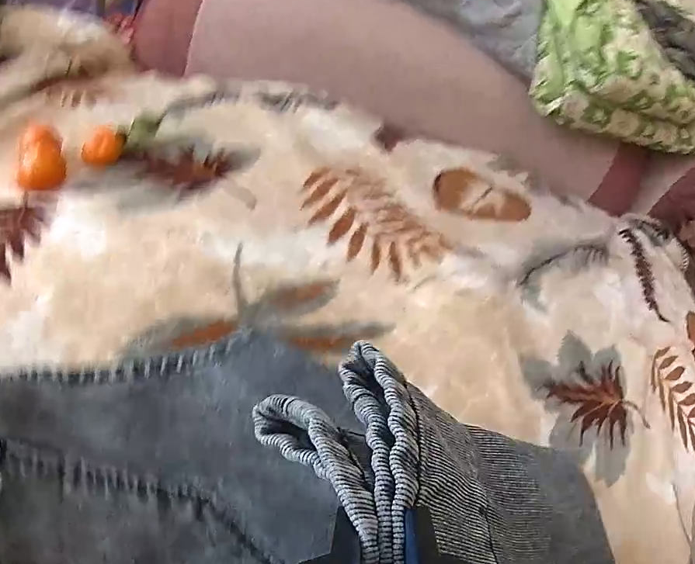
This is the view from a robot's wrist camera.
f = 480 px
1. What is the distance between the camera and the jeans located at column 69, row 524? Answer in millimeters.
Approx. 137 mm.
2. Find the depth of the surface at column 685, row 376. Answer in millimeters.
Approx. 425 mm.
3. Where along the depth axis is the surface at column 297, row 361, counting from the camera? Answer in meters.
Approx. 0.23 m.
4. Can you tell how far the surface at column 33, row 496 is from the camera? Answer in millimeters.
Approx. 137 mm.
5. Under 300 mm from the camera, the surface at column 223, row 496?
Yes.
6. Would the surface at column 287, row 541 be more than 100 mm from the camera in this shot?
Yes.
